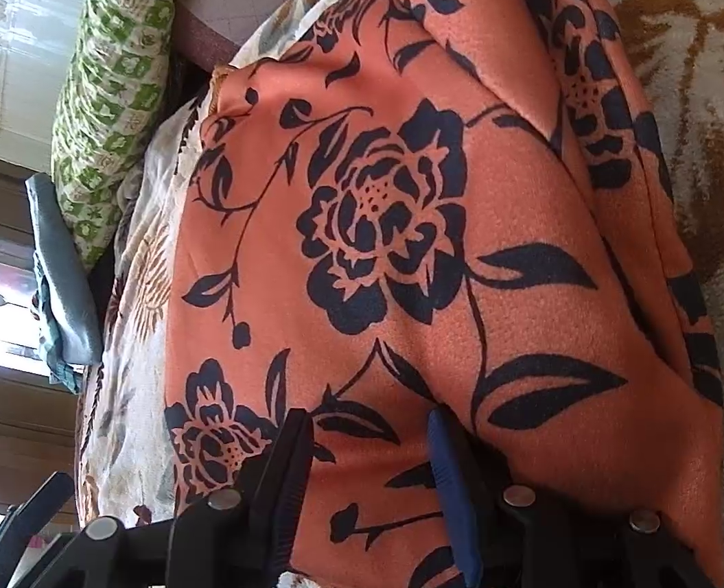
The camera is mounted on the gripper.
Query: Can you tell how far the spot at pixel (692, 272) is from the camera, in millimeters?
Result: 76
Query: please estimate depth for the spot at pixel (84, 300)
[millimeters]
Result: 583
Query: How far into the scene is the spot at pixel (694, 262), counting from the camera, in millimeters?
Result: 93
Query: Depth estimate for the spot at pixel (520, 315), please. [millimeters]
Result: 84
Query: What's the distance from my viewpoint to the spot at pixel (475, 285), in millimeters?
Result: 93
